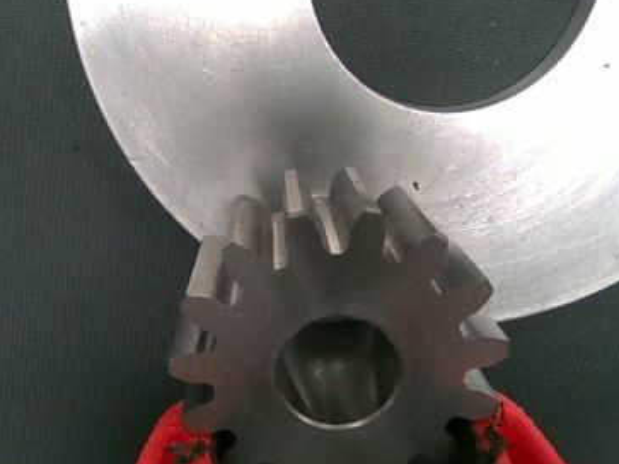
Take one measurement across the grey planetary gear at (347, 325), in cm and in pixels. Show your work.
Real size ≈ 3.5 cm
Edges: (234, 433), (442, 236)
Size in the image = √((442 − 234)² + (433 − 236)²) = 286 px
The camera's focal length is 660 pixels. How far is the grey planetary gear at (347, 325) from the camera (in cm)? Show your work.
Depth = focal length × real size ÷ size in the image = 660 × 3.5 ÷ 286 = 8.1 cm
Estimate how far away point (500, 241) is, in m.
0.125
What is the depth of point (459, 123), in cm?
11.9
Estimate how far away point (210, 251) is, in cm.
9.0
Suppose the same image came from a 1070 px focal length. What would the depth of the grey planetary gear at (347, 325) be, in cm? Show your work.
Depth = focal length × real size ÷ size in the image = 1070 × 3.5 ÷ 286 = 13.1 cm
